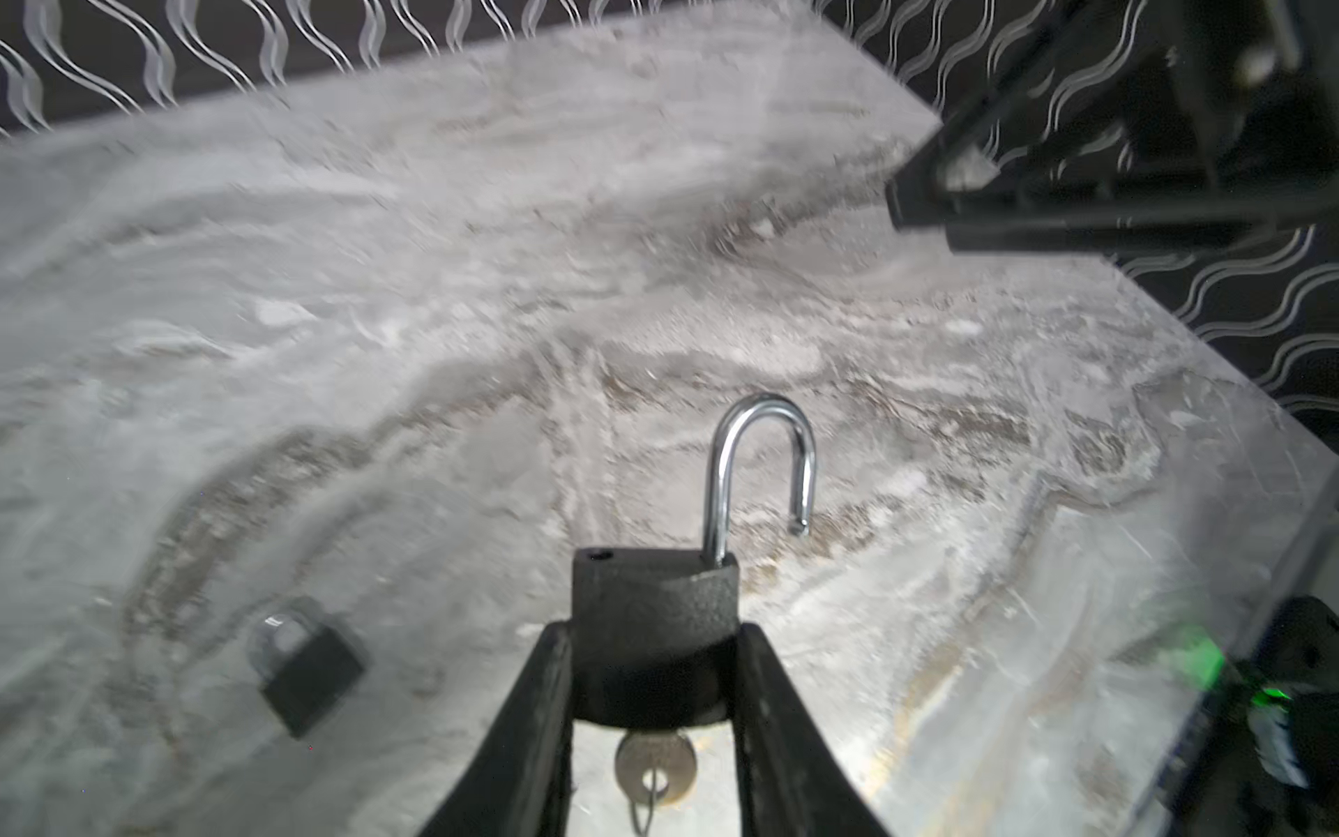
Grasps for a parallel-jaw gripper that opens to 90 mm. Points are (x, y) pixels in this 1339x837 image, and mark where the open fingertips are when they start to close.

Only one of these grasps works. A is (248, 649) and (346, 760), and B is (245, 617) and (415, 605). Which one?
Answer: A

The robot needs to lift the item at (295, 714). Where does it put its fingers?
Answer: [[285, 640], [353, 722]]

